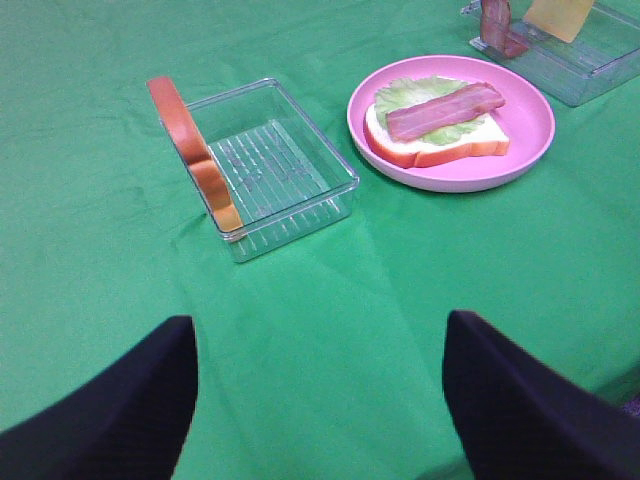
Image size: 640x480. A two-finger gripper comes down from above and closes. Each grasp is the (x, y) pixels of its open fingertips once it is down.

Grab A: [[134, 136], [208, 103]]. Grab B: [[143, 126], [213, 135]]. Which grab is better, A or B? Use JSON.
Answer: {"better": "A", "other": "off_balance"}

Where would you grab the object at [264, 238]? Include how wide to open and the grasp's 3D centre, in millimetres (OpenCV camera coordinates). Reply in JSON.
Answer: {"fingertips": [[310, 195], [340, 234]], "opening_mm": 56, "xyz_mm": [6, -4, 454]}

